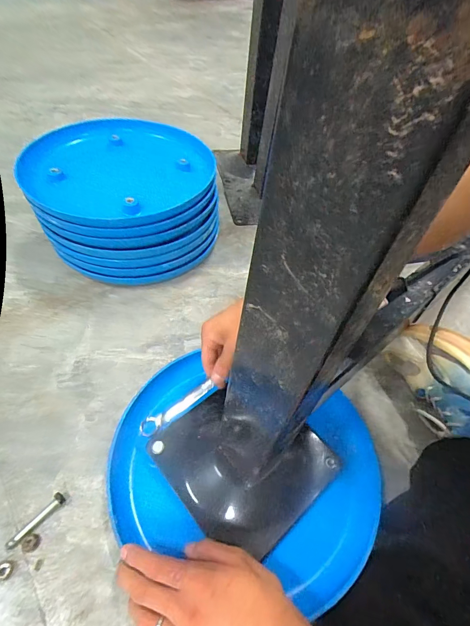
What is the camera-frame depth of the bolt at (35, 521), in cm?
34.8
